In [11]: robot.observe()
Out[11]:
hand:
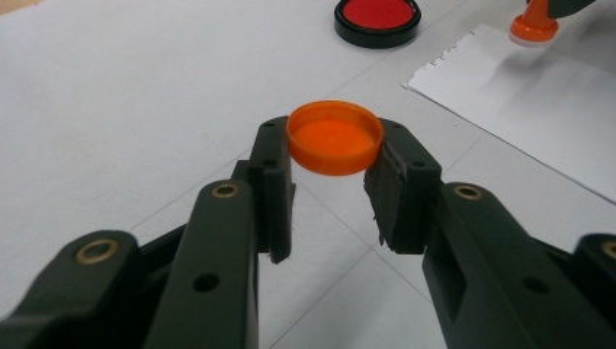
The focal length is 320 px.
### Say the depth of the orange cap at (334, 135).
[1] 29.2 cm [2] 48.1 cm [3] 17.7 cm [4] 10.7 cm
[4] 10.7 cm

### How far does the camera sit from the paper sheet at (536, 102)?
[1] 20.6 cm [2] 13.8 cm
[1] 20.6 cm

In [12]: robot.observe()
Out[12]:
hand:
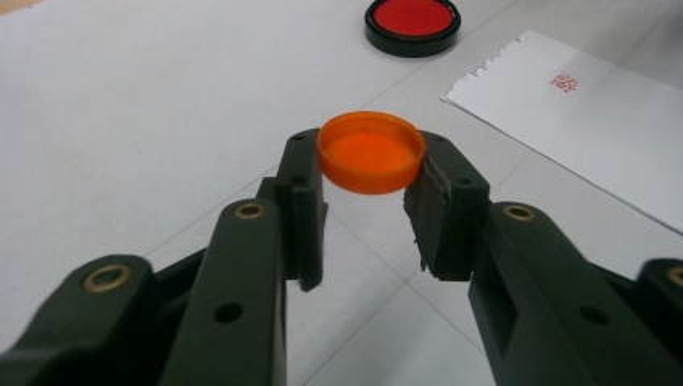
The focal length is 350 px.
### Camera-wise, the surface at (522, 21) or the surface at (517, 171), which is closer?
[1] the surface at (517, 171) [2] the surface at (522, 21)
[1] the surface at (517, 171)

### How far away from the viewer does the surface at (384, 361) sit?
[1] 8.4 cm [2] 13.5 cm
[2] 13.5 cm

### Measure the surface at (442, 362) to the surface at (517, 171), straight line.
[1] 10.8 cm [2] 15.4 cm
[1] 10.8 cm

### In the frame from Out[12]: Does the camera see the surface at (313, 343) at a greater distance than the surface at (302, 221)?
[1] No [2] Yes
[2] Yes

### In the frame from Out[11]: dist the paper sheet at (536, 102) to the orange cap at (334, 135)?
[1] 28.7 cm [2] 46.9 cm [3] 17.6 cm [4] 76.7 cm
[3] 17.6 cm

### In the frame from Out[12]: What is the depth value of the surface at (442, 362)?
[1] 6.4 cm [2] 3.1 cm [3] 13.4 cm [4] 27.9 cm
[3] 13.4 cm

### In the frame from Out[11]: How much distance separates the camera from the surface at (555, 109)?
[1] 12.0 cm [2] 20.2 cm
[2] 20.2 cm

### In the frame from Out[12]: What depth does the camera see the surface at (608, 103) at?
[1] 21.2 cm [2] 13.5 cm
[1] 21.2 cm

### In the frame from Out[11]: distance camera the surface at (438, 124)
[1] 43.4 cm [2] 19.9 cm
[2] 19.9 cm

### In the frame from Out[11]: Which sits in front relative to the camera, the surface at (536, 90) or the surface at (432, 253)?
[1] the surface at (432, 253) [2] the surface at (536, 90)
[1] the surface at (432, 253)

